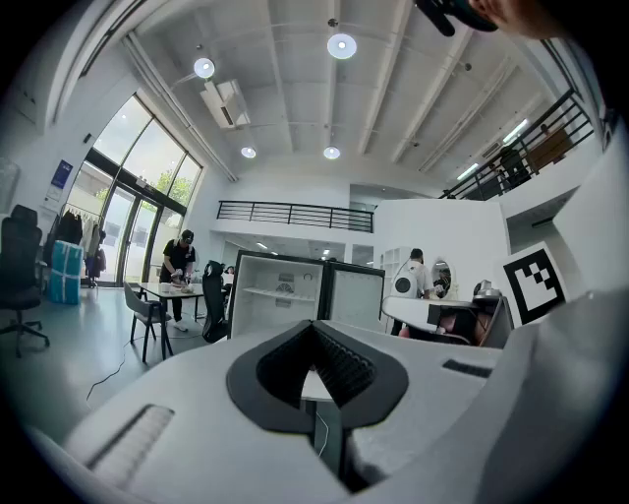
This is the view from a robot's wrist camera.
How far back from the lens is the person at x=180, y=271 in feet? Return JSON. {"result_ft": 5.5}
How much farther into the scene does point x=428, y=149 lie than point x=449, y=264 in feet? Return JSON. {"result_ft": 7.2}
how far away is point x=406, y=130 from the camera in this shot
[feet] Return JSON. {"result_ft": 11.8}
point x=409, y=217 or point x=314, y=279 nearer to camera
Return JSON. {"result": "point x=314, y=279"}
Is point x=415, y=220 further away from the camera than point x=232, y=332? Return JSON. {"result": true}
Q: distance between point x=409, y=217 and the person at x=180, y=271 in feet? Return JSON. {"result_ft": 14.2}
